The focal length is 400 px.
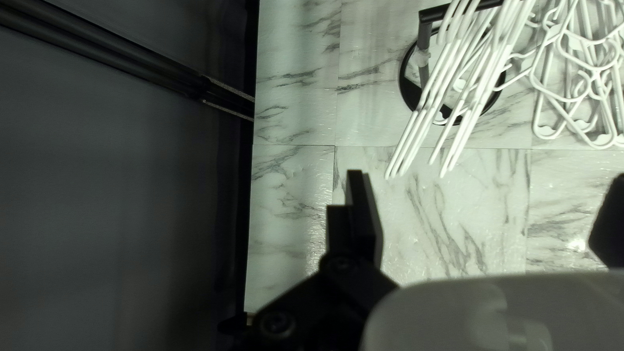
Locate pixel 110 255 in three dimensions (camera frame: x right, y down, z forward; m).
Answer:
(-0.291, 0.115, 0.592)

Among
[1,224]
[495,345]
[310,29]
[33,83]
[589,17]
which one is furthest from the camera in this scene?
[310,29]

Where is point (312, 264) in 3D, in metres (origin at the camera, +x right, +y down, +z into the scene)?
(0.000, 0.157, 0.718)

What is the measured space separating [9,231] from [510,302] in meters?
0.537

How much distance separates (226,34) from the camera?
0.878m

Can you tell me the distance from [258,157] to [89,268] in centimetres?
33.0

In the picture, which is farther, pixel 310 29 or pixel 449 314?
pixel 310 29

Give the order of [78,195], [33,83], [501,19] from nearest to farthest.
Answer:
[501,19], [33,83], [78,195]

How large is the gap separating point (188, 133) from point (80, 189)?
25.3cm

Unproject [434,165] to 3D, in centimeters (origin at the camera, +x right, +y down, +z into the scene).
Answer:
(19.8, -1.6, 66.5)

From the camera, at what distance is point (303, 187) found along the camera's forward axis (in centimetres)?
73.1

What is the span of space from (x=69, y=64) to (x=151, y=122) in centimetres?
15.9

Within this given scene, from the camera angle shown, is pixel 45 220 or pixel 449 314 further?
pixel 45 220

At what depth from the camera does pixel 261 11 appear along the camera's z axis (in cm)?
77.1

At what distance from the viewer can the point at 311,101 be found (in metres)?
0.735

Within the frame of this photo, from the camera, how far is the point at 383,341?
0.239 feet

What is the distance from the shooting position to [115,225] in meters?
0.603

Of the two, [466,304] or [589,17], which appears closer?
[466,304]

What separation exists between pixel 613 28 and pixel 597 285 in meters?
0.672

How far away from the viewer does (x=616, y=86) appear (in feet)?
1.920

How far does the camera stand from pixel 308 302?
0.336ft

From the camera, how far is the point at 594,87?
598mm

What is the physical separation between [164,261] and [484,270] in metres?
0.524
